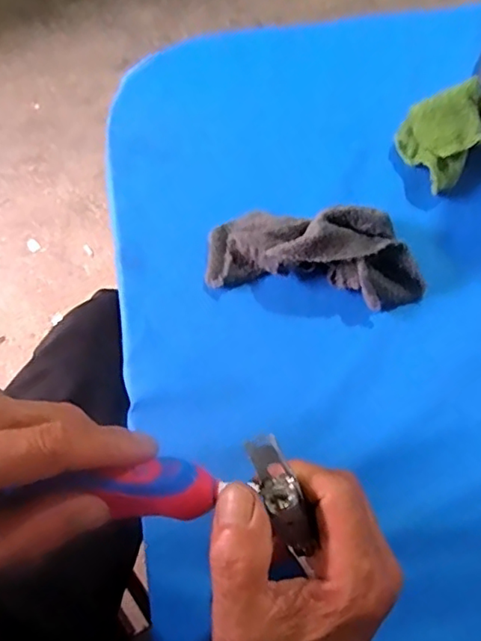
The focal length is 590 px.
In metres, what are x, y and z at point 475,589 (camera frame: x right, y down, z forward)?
(0.136, 0.156, 0.324)

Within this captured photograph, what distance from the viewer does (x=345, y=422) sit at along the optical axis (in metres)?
0.373

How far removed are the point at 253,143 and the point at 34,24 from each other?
1.229 metres

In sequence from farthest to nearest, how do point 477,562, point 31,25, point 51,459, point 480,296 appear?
point 31,25 > point 480,296 > point 477,562 > point 51,459

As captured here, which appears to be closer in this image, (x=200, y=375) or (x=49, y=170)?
(x=200, y=375)

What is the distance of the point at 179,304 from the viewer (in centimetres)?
40.8

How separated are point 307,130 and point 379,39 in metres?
0.102

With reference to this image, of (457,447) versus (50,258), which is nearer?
(457,447)

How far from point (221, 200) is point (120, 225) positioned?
0.247 feet

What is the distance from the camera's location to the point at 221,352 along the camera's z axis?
394mm

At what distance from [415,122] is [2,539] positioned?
38.2 cm

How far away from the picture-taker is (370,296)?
388 mm

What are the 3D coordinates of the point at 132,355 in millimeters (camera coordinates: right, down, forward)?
(-73, 24, 393)

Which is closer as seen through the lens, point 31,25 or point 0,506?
point 0,506

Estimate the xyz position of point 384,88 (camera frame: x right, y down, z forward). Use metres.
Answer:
(0.112, -0.180, 0.477)

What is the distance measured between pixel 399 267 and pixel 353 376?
8.0 centimetres

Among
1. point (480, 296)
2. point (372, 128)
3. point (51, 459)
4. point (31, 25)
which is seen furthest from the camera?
point (31, 25)

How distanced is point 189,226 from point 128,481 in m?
0.227

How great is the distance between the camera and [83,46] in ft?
4.504

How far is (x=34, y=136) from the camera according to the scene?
1.296m

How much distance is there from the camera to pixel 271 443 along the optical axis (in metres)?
0.249

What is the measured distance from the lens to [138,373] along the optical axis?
387mm

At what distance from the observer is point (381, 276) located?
15.50 inches
